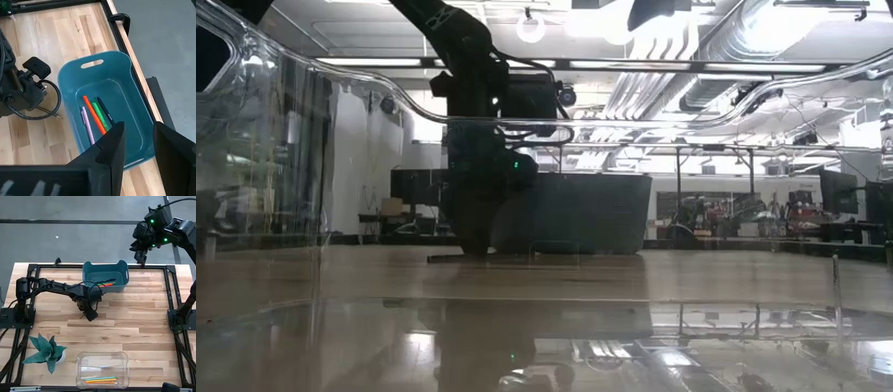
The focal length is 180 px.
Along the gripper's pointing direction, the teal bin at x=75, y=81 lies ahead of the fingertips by 38.1 centimetres.
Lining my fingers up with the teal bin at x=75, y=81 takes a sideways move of 14.8 centimetres left.
